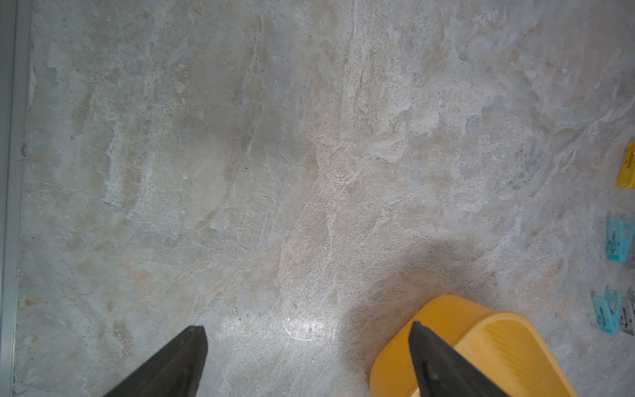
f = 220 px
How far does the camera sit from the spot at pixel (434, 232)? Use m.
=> 0.241m
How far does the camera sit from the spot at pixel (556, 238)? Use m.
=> 0.276m
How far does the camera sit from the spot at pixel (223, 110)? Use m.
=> 0.192m
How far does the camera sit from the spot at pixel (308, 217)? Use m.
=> 0.213m
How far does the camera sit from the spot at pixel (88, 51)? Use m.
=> 0.170m
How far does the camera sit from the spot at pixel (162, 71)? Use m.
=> 0.181m
